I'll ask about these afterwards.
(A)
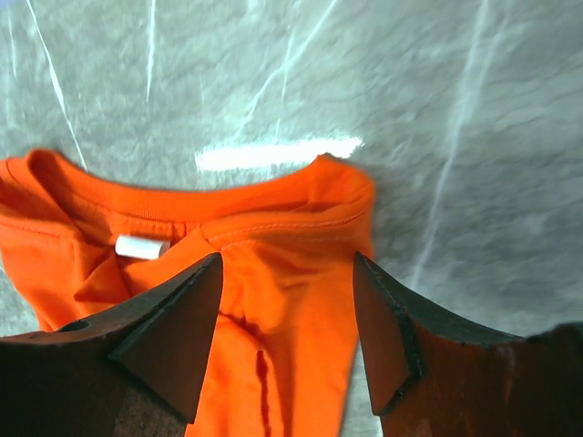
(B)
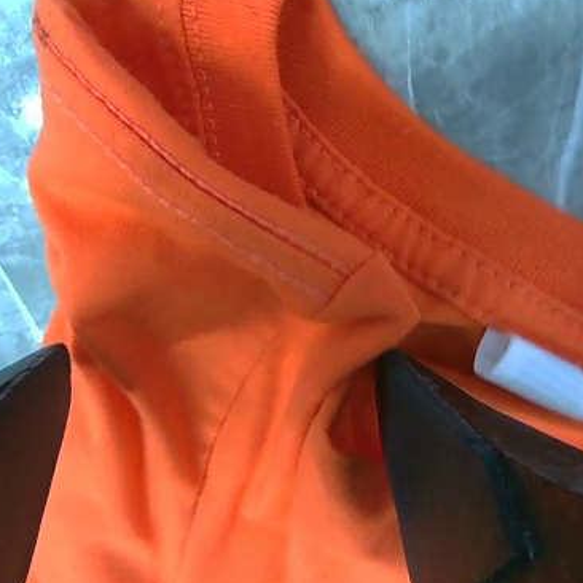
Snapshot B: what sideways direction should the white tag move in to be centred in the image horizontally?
left

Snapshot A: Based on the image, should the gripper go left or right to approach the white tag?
left

